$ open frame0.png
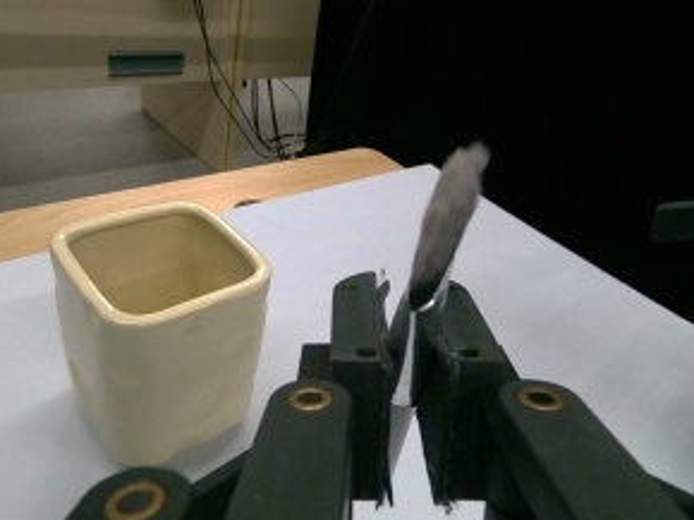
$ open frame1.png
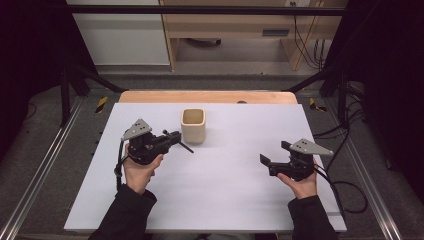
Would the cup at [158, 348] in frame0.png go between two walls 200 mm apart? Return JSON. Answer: {"value": true}
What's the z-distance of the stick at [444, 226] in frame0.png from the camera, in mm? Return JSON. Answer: {"value_mm": 80}
